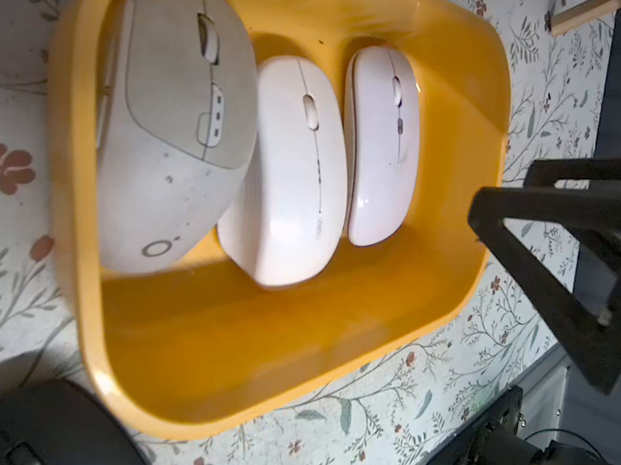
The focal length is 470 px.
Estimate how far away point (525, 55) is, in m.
0.43
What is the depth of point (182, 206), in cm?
17.1
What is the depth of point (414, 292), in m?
0.30
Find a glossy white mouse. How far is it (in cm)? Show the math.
Location: (282, 224)
Opposite edges: (265, 286), (321, 71)
Size in the image = sqrt((321 - 265)^2 + (286 - 71)^2) = 222 px
True size: about 10.1 cm
Depth = focal length * true size / size in the image = 470 * 10.1 / 222 = 21.4 cm
